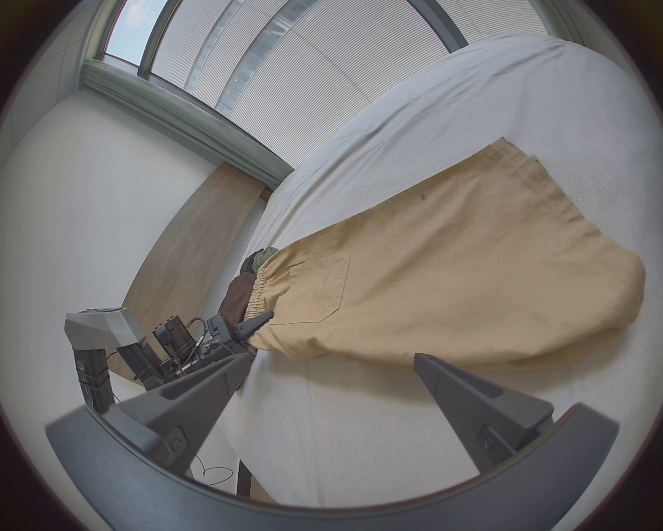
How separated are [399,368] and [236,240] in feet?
3.88

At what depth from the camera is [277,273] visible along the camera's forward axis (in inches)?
13.66

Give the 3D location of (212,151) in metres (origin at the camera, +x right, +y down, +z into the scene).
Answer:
(-0.882, -0.852, 1.045)

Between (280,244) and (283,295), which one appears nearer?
(283,295)

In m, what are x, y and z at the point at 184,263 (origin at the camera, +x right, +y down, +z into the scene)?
(-0.784, -0.012, 0.797)

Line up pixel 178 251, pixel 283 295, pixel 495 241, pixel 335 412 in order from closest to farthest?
pixel 495 241
pixel 335 412
pixel 283 295
pixel 178 251

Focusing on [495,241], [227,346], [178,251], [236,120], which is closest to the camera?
[495,241]

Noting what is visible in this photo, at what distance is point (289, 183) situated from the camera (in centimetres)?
104.3

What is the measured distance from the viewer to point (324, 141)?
1106mm

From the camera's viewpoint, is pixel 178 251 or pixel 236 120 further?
pixel 236 120

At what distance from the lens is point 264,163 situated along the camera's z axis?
1.17 m

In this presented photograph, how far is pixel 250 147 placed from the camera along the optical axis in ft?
3.46

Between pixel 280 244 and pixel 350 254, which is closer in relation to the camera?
pixel 350 254

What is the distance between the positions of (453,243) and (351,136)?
0.73m

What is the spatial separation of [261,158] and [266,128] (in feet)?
0.74

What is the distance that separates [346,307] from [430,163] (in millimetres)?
261

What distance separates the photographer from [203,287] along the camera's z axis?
834mm

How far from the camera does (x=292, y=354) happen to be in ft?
0.71

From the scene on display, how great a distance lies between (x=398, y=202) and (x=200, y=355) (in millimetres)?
366

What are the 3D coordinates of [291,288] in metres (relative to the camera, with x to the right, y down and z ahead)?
(-0.065, 0.038, 0.295)

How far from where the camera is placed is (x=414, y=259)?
6.68 inches

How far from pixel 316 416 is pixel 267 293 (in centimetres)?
22.4

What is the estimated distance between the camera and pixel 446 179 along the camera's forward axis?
17.9cm
